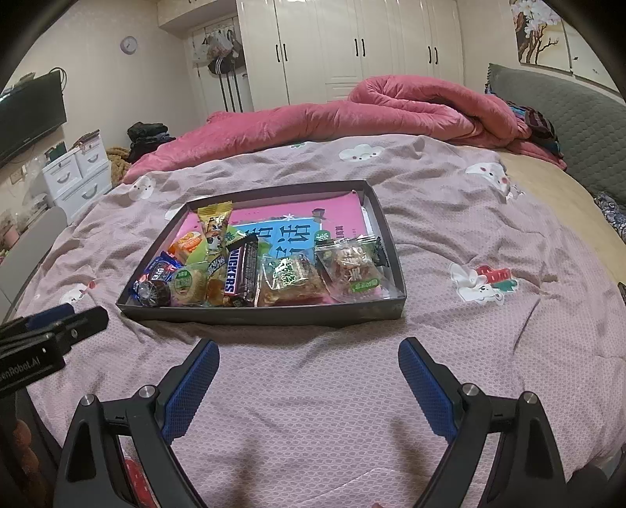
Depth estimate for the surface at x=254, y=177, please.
0.440 meters
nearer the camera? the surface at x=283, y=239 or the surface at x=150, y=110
the surface at x=283, y=239
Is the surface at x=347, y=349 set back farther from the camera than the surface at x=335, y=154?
no
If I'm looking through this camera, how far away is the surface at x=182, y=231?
0.339 meters
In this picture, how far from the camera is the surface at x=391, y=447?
0.119 meters
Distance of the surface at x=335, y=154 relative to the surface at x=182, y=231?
0.340 meters
